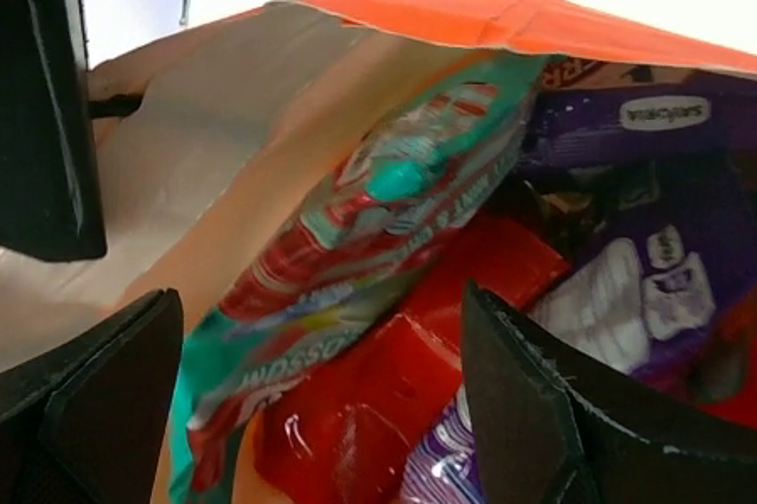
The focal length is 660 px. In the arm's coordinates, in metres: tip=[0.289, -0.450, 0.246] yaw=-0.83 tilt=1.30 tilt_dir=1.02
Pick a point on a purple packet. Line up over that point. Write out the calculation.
Purple packet: at (661, 322)
Where the gripper would land: (678, 398)
Gap right in the picture ≈ 0.053 m (measured parallel to the ground, though from here the point appears left of the landing spot)
Gap up in the picture ≈ 0.004 m
Picture right, in the arm's axes = (cos(yaw), sin(yaw)) = (cos(-0.83), sin(-0.83)) = (0.675, -0.738)
Picture up, in the arm's axes = (-sin(yaw), cos(yaw)) = (0.738, 0.675)
Move = gap right · picture right + gap up · picture up = 0.053 · (0.675, -0.738) + 0.004 · (0.738, 0.675) = (0.039, -0.036) m
Target = tip + move = (0.289, -0.450) + (0.039, -0.036) = (0.328, -0.486) m
Distance to move = √(0.039² + (-0.036)²) = 0.053 m
Lined up before the move (within 0.02 m)? 0.053 ≥ 0.02, so no
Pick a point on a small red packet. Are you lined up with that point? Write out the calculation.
Small red packet: at (338, 437)
Where the gripper would land: (678, 398)
Gap right in the picture ≈ -0.059 m
Gap up in the picture ≈ -0.018 m
Picture right, in the arm's axes = (cos(yaw), sin(yaw)) = (cos(-0.83), sin(-0.83)) = (0.675, -0.738)
Picture up, in the arm's axes = (-sin(yaw), cos(yaw)) = (0.738, 0.675)
Move = gap right · picture right + gap up · picture up = -0.059 · (0.675, -0.738) + (-0.018) · (0.738, 0.675) = (-0.053, 0.031) m
Target = tip + move = (0.289, -0.450) + (-0.053, 0.031) = (0.236, -0.419) m
Distance to move = √((-0.053)² + 0.031²) = 0.061 m
Lined up (within 0.02 m)? 0.061 ≥ 0.02, so no
